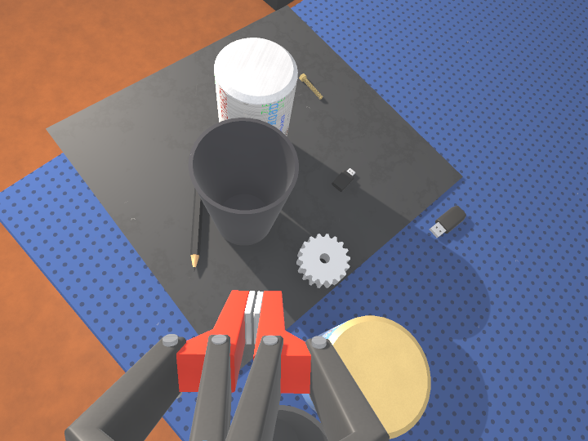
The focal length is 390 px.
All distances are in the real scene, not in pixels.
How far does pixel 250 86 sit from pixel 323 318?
21.4 cm

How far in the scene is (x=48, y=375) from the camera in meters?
1.101

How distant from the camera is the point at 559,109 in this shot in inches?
19.45

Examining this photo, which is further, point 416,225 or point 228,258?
point 416,225

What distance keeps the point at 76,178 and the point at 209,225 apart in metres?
0.140

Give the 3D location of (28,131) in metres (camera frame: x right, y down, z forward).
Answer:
(-0.939, -0.316, 1.366)

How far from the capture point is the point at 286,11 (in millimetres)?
494

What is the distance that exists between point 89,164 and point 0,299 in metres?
1.066

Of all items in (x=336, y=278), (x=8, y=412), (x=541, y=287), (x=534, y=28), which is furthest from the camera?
(x=8, y=412)

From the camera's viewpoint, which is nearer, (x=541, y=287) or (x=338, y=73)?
(x=541, y=287)

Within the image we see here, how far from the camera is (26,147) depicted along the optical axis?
52.88 inches

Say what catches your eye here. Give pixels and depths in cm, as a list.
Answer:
- gear (326, 253): 36.3 cm
- bolt (309, 85): 44.8 cm
- pencil (196, 229): 36.6 cm
- plug (344, 180): 40.7 cm
- can (384, 369): 24.5 cm
- cup (243, 176): 36.3 cm

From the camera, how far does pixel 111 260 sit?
0.357m

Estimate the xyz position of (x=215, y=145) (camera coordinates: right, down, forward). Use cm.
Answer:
(-6.3, -5.9, 30.7)

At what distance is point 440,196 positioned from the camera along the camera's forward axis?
0.425 m

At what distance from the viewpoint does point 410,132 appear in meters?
0.448

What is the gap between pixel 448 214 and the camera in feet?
1.340

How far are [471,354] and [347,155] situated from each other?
23.5 centimetres
